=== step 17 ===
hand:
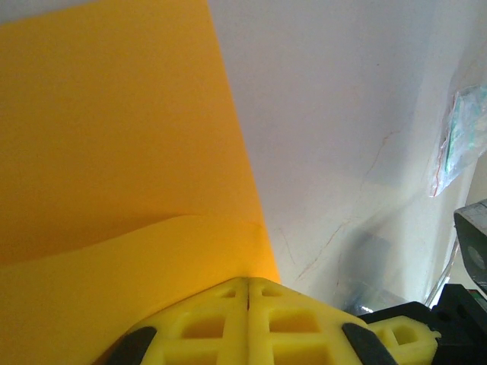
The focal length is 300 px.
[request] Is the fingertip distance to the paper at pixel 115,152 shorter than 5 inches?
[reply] yes
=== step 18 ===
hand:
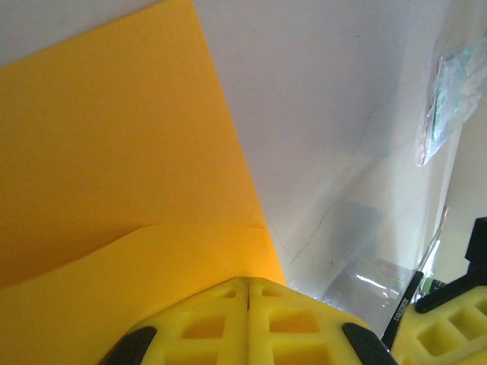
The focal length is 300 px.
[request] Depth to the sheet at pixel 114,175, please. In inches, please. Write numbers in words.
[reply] two inches
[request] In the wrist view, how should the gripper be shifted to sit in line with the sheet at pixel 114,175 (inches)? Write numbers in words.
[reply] one inch to the left and two inches up
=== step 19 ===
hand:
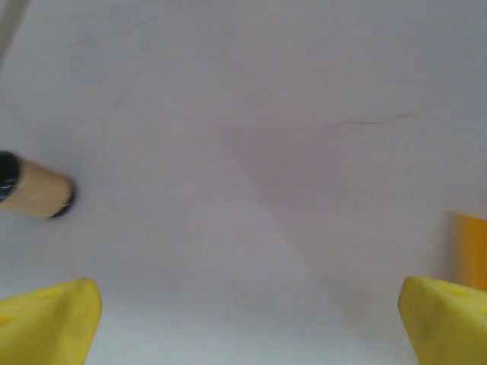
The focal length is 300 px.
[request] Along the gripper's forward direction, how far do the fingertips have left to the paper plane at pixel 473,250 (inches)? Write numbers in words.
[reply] three inches
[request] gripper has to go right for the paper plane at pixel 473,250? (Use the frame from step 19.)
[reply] yes
